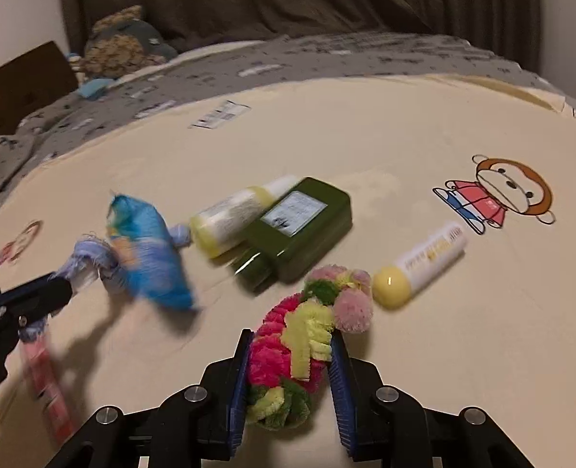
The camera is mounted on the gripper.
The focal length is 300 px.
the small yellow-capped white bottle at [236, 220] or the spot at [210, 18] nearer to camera The small yellow-capped white bottle at [236, 220].
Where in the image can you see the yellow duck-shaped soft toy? I can't find the yellow duck-shaped soft toy in this picture.
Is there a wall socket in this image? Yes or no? No.
